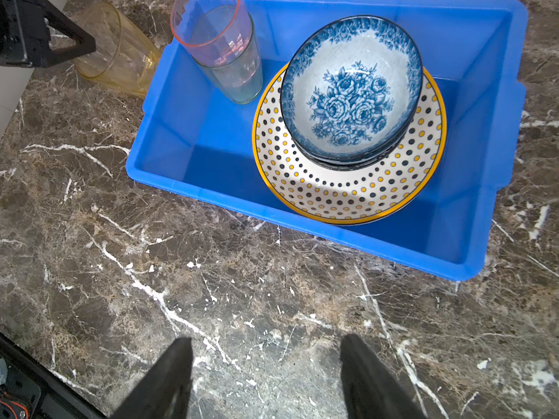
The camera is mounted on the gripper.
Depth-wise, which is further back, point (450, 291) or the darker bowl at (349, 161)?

point (450, 291)

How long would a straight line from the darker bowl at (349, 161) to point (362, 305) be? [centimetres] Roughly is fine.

17

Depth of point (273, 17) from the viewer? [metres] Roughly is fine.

0.31

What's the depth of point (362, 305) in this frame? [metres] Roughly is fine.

0.31

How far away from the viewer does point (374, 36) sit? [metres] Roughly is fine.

0.23

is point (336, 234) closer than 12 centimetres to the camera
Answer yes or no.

no

